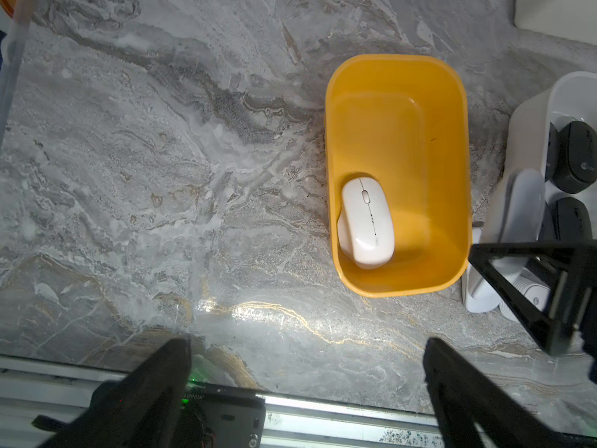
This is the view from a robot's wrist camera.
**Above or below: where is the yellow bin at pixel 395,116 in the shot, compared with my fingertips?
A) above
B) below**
A)

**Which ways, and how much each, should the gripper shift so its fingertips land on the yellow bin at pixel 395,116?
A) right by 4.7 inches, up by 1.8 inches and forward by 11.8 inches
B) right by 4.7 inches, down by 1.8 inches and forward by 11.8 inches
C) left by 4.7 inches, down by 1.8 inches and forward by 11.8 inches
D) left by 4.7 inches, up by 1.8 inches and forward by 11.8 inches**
A)

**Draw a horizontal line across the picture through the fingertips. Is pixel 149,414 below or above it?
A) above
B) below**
B)

